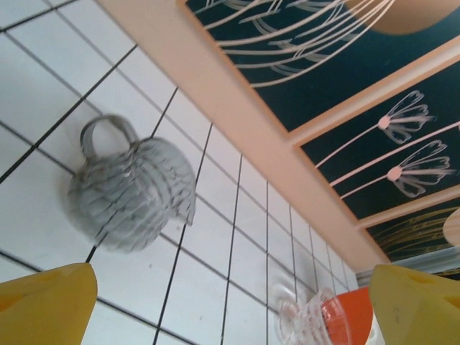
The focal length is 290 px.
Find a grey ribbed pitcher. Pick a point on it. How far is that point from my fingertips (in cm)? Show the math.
Where the fingertips would meet: pixel (232, 277), depth ~ 9.4 cm
Grey ribbed pitcher: pixel (125, 194), depth ~ 24.9 cm
Ahead = object depth - fingertip depth = 24.9 - 9.4 = 15.5 cm
Right of the fingertips ~ -9.2 cm
Down from the fingertips ~ -1.6 cm
Total distance = sqrt(ahead**2 + right**2 + down**2) = sqrt(15.5**2 + (-9.2)**2 + (-1.6)**2) = 18.1 cm
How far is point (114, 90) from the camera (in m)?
0.403
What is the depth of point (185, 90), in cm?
54.9
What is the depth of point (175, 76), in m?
0.532
